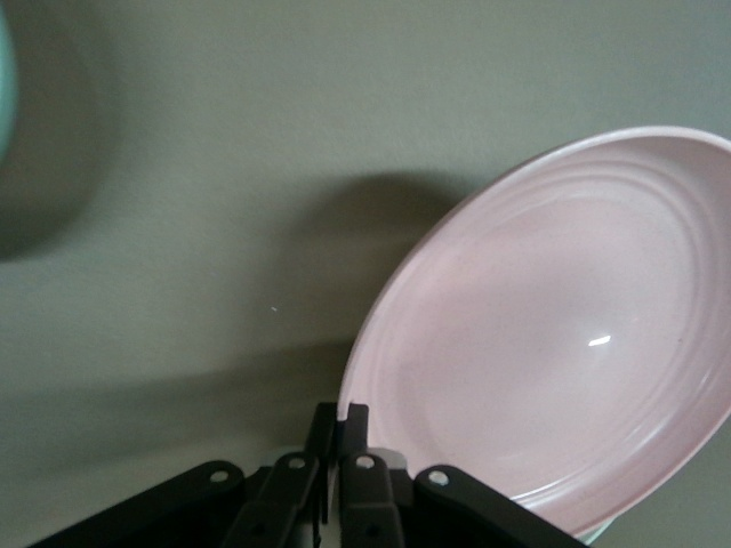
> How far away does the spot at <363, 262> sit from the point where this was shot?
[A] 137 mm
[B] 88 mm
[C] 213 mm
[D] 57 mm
[C]
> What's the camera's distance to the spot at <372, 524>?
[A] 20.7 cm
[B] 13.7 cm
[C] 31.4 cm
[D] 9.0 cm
[D]
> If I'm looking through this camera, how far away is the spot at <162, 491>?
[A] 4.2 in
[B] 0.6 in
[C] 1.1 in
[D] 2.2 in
[A]
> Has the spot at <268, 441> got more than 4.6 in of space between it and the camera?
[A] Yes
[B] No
[A]
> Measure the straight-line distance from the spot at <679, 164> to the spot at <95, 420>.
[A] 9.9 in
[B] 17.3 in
[A]
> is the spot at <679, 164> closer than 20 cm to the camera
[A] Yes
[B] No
[A]
